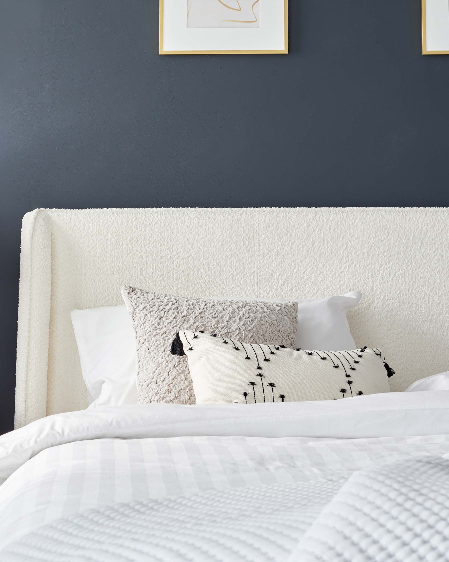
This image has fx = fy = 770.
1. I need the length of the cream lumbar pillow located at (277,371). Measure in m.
About 0.48 m.
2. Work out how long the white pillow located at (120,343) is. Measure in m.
About 0.73 m.
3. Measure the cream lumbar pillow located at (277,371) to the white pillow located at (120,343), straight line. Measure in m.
About 0.49 m.
